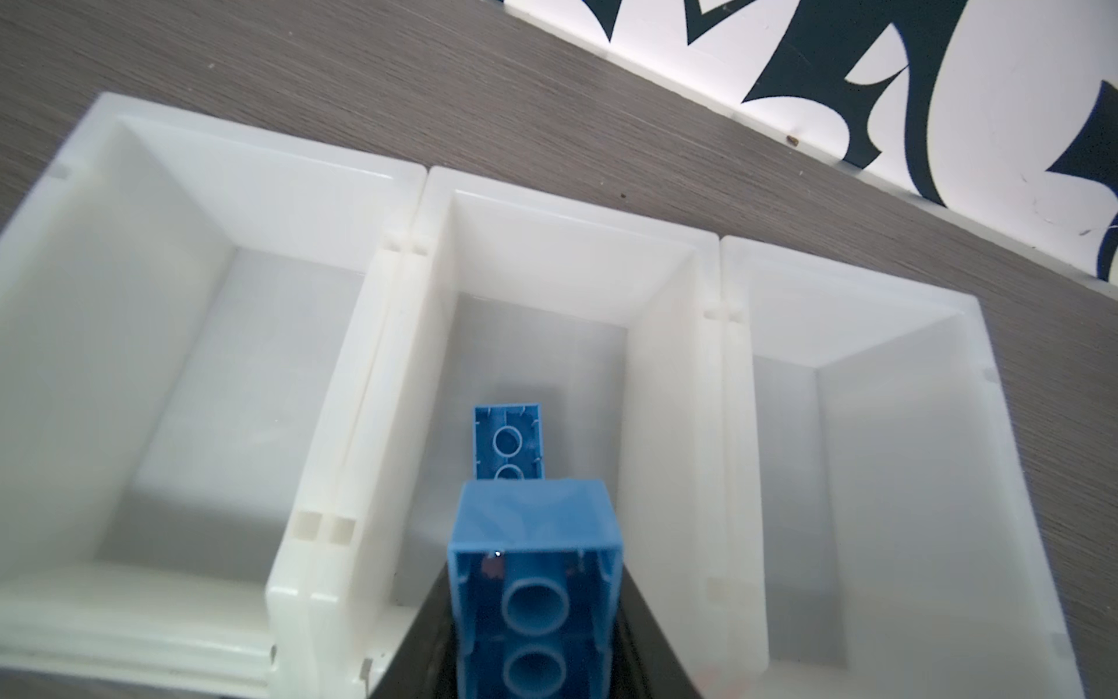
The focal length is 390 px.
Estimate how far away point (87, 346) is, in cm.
14.3
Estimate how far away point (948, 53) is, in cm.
25.3
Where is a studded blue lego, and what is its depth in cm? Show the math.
Position in the image: (506, 426)
Edge pixels: (473, 443), (542, 440)
Apparent span = √((542 − 473)² + (443 − 440)²) = 69 px
Actual span ≈ 3.1 cm
Depth = focal length × actual span ÷ apparent span = 390 × 3.1 ÷ 69 = 17.5 cm
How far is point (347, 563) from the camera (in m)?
0.106
